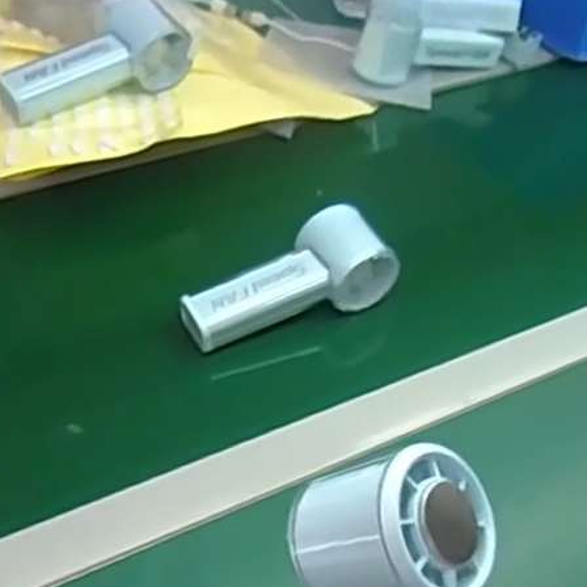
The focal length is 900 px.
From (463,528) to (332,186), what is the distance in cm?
53.8

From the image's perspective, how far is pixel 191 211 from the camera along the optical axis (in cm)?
84.4

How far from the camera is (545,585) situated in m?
0.501

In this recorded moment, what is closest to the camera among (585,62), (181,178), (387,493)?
(387,493)

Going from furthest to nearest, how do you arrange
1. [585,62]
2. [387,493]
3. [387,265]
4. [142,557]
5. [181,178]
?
[585,62] → [181,178] → [387,265] → [142,557] → [387,493]

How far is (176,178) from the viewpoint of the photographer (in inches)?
32.68

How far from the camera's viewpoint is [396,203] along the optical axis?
83.0cm

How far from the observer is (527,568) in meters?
0.505

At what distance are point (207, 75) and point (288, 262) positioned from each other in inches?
8.97

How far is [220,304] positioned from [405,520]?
0.323m

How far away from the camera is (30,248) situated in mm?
824

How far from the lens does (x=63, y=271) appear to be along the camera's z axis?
84.7cm

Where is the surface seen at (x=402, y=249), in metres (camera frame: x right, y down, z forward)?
(0.100, -0.040, 0.833)

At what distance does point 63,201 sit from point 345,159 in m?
0.259

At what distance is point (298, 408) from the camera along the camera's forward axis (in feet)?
2.912

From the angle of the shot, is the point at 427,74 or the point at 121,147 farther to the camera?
the point at 427,74

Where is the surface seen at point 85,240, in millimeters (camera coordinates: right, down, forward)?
(-195, -50, 837)

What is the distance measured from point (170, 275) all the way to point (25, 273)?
13.7 centimetres

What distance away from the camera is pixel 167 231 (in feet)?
2.787

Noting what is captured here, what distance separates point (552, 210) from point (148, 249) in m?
0.371

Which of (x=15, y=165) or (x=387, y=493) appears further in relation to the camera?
(x=15, y=165)

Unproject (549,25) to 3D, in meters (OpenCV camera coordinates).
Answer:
(0.270, -0.283, 0.972)
